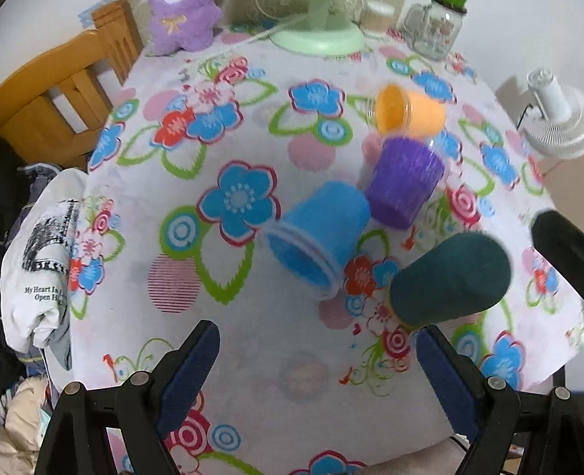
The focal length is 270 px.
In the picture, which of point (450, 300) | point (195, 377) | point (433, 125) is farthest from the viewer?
point (433, 125)

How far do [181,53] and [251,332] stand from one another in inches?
19.01

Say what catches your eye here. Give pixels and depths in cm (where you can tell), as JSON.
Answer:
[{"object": "dark teal cup", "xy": [450, 280], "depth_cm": 13.9}, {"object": "orange cup", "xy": [408, 112], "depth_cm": 24.4}, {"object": "purple cup", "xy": [403, 184], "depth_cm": 21.6}, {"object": "wooden chair", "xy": [54, 95]}, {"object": "blue cup", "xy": [318, 238], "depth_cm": 18.1}]

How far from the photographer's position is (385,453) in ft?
0.59

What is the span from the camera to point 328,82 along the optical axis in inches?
13.37

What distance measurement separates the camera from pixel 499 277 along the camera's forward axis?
0.434ft

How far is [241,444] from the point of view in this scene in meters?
0.18

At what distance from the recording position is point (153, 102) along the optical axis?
0.33 metres

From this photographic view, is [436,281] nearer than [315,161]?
Yes

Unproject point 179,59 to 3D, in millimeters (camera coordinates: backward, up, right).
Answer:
(-367, 316, -206)

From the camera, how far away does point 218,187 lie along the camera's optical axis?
27.2cm

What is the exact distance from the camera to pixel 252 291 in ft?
0.77

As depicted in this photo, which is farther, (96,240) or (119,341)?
(96,240)

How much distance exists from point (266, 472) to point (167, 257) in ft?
0.75

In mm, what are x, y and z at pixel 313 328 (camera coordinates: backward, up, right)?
(-224, -80, 18)

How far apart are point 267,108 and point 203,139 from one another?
0.09 metres

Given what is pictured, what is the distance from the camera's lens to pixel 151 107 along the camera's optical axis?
12.61 inches

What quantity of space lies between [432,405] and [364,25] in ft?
2.07
